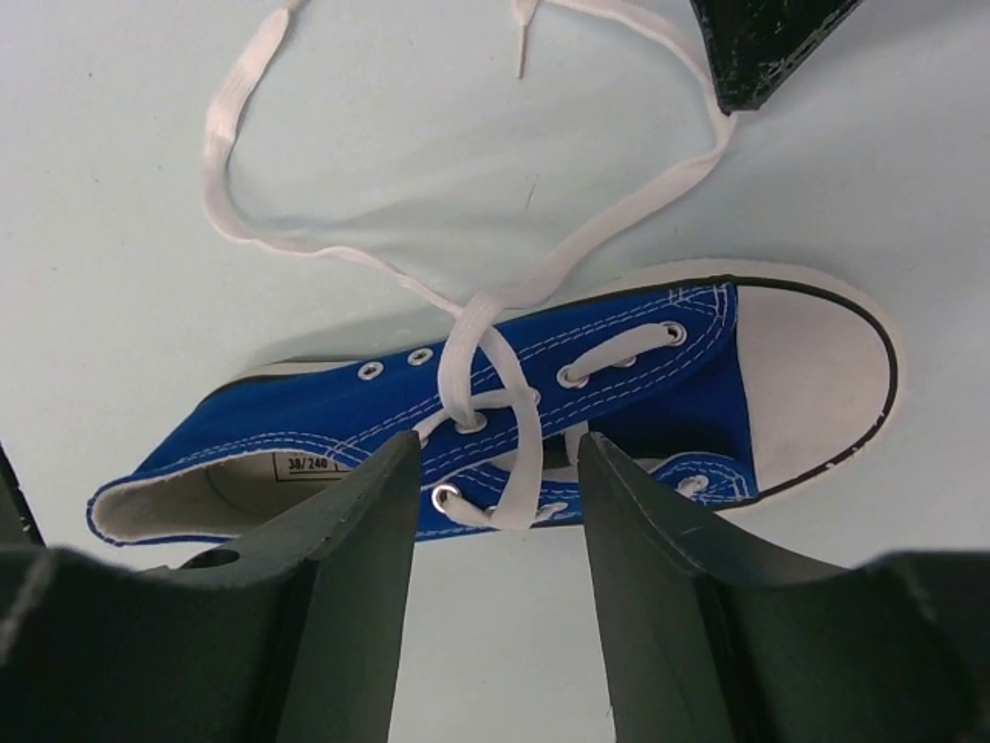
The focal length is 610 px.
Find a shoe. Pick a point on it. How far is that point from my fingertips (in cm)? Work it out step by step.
Where the fingertips would meet: pixel (496, 443), depth ≈ 14.9 cm
Shoe: pixel (740, 378), depth ≈ 18.4 cm
Forward = object depth − fingertip depth = 18.4 − 14.9 = 3.5 cm
Right of the fingertips ≈ 7.4 cm
Down from the fingertips ≈ -1.6 cm
Distance = √(forward² + right² + down²) = √(3.5² + 7.4² + (-1.6)²) = 8.3 cm
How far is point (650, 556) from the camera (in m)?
0.081
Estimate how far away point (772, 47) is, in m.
0.166
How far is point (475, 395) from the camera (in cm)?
17.3
